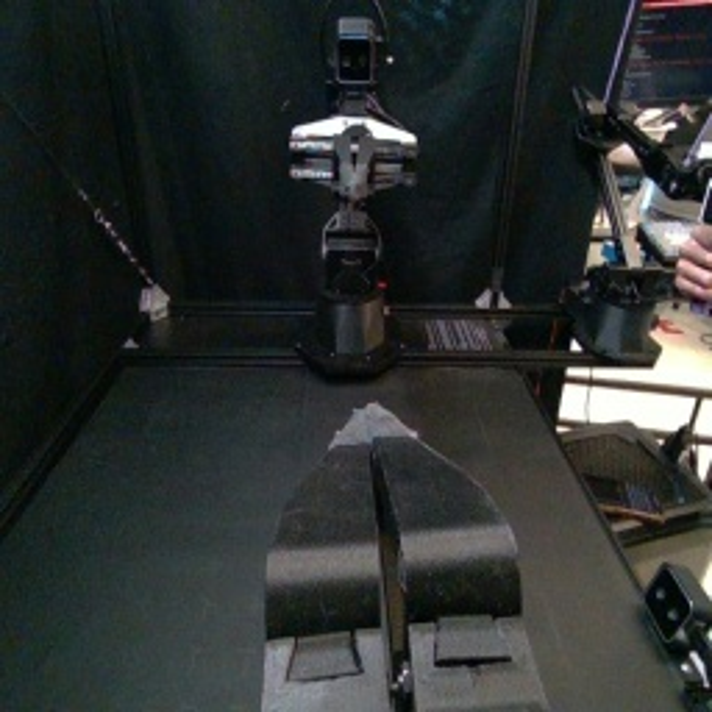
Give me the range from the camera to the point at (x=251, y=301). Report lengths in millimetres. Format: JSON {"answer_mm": 980}
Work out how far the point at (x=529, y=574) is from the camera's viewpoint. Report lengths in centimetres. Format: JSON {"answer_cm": 50.1}
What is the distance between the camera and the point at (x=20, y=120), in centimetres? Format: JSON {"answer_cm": 57.6}
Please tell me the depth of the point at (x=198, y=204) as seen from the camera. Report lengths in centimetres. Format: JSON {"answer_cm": 91.5}
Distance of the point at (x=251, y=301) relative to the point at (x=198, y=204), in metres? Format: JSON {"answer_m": 0.188}
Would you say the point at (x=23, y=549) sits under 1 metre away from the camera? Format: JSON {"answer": true}
